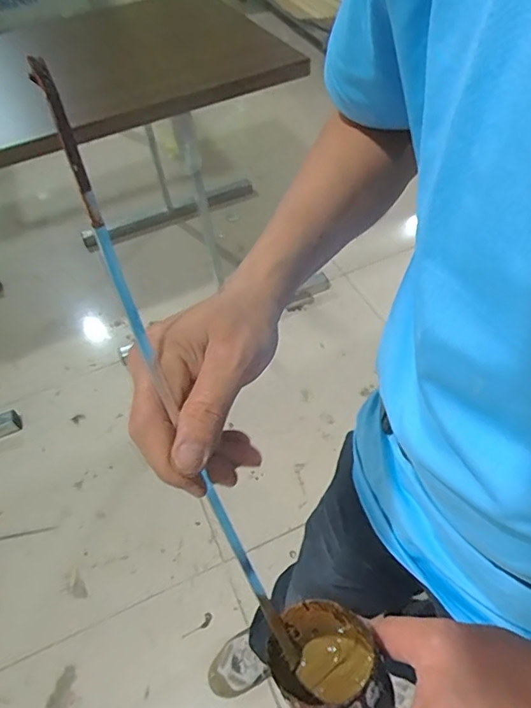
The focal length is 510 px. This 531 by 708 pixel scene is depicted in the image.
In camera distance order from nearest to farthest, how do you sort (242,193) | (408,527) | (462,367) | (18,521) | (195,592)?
1. (462,367)
2. (408,527)
3. (195,592)
4. (18,521)
5. (242,193)

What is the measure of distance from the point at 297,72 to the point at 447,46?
1.09 meters

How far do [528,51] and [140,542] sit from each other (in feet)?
4.46

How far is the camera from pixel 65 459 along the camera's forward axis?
1.51 metres

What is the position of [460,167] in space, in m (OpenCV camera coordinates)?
(0.091, -0.087, 0.236)

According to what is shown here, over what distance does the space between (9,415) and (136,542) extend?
1.963 ft

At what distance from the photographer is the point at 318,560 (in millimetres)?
667

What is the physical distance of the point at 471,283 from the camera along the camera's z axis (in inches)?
9.97

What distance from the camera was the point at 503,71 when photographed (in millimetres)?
205

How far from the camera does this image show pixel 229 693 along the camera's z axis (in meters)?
1.10

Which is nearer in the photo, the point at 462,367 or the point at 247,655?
the point at 462,367

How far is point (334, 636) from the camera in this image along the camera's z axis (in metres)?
0.33

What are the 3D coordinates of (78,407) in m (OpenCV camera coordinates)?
(-0.607, 0.175, 1.641)

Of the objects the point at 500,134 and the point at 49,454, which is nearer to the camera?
the point at 500,134

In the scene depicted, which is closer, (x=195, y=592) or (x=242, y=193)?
(x=195, y=592)

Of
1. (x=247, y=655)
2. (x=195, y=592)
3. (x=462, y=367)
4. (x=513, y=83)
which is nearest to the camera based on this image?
(x=513, y=83)

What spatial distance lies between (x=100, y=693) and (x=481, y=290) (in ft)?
4.18

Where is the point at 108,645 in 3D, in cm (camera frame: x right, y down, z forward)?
(-36.8, 68.2, 118.3)

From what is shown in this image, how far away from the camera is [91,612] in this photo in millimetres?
1241

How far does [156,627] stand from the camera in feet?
3.93

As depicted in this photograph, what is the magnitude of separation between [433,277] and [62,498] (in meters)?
1.41

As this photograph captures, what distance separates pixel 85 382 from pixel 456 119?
163.5 cm

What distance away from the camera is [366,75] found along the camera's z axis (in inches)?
13.02
